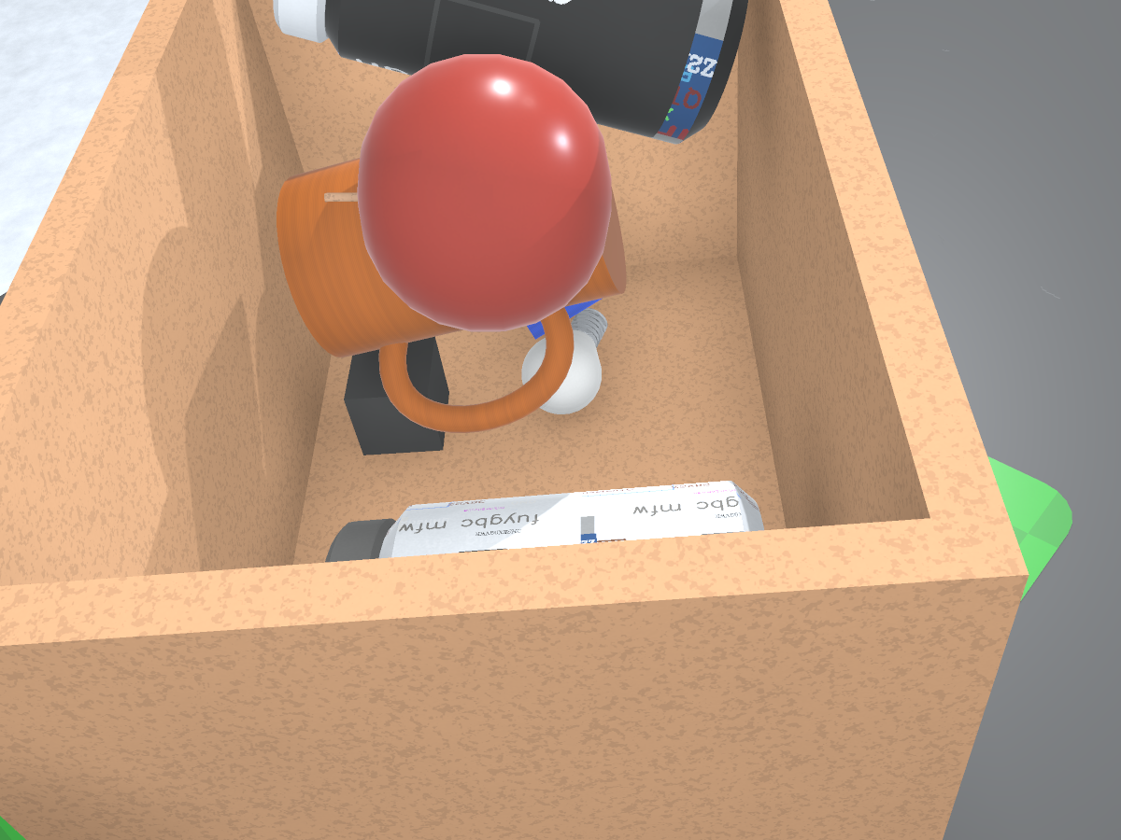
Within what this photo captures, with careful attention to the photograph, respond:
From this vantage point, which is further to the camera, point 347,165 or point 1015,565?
point 347,165

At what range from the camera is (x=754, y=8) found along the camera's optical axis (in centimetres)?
36.9

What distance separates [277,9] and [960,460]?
0.237 meters

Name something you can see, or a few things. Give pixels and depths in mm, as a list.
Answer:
- cube (377, 409): 424 mm

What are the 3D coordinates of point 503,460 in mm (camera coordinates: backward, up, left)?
(-433, -15, 22)

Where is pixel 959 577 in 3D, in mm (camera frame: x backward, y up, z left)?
(-182, -25, -63)

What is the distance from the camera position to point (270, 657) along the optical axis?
0.197 meters

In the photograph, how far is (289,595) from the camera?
19.4cm

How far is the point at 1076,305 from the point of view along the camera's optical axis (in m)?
0.461

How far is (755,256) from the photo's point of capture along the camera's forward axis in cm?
42.6

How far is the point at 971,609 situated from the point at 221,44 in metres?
0.306

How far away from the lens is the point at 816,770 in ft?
0.754

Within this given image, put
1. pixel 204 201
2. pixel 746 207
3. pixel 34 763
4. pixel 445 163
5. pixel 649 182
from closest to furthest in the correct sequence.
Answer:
1. pixel 34 763
2. pixel 445 163
3. pixel 204 201
4. pixel 746 207
5. pixel 649 182

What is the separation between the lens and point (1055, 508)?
0.395m

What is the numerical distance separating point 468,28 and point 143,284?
0.116 meters

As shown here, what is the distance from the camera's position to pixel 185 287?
1.091ft

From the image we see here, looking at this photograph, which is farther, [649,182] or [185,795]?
[649,182]

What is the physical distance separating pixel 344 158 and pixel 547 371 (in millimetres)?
137
